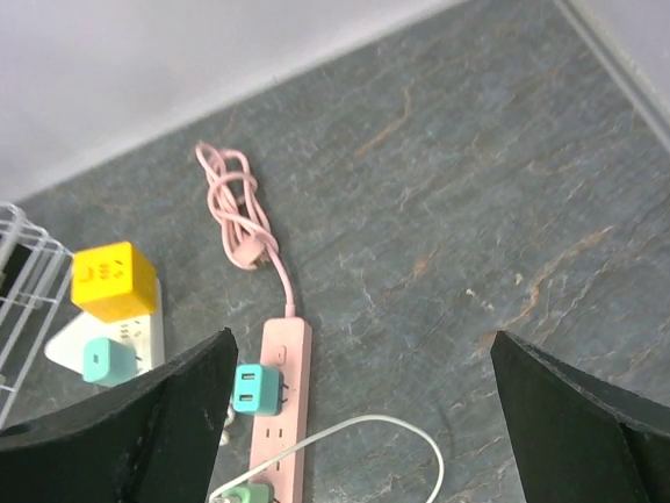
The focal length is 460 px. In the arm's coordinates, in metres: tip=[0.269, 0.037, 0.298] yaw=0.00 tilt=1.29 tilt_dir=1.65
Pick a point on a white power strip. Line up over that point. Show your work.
White power strip: at (141, 331)
Spot straight below the gripper: (456, 428)
Error right in the image: about -0.322 m
Error up in the image: about 0.106 m
Image right, in the arm's axes = (cos(yaw), sin(yaw)) = (cos(0.00), sin(0.00)) = (1.000, 0.000)
Image up, in the arm's axes = (-sin(yaw), cos(yaw)) = (0.000, 1.000)
Move = error right * image right + error up * image up = -0.322 * (1.000, 0.000) + 0.106 * (0.000, 1.000) = (-0.322, 0.106) m
Target = tip + move = (0.269, 0.037) + (-0.322, 0.106) = (-0.053, 0.143) m
Distance to move = sqrt((-0.322)^2 + 0.106^2) = 0.339 m
Lined up before moving (within 0.02 m)? 0.339 >= 0.02, so no
